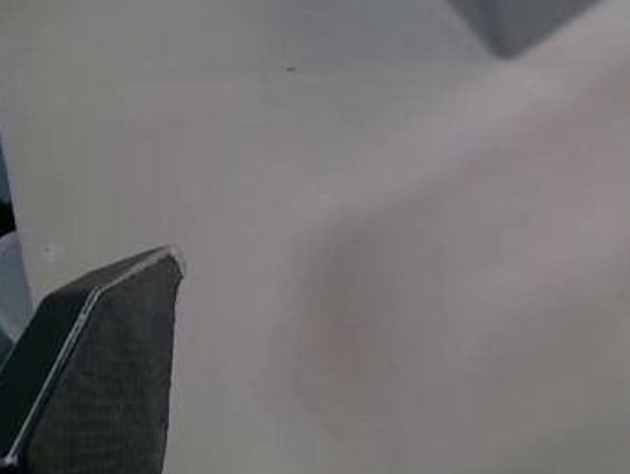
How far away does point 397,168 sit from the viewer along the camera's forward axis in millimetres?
141

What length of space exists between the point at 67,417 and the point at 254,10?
126 millimetres

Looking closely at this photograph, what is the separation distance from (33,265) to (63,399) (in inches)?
4.41

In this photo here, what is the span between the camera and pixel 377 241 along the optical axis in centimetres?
13.7

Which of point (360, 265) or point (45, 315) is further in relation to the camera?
point (360, 265)

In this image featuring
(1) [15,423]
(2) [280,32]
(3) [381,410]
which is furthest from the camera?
(2) [280,32]

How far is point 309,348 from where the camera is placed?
0.418 ft

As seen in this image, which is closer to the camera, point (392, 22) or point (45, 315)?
point (45, 315)

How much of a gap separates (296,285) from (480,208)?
3.7 cm

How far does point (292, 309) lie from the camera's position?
0.13m

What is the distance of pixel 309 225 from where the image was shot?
14.3 centimetres

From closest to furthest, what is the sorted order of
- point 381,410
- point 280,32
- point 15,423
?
1. point 15,423
2. point 381,410
3. point 280,32

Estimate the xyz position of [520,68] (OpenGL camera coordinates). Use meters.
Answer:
(0.041, 0.034, -0.141)

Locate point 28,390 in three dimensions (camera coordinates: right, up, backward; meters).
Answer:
(-0.026, -0.014, -0.069)

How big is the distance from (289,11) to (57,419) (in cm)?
12.4

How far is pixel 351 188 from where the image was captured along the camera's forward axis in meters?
0.14

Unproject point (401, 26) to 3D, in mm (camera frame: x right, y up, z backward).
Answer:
(19, 46, -156)

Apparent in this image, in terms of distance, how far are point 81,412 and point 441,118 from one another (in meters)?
0.09

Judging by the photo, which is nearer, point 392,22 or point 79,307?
point 79,307

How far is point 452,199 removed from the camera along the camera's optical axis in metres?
0.13

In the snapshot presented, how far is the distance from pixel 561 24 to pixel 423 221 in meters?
0.05

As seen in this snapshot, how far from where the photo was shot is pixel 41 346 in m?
0.07

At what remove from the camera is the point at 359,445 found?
115mm
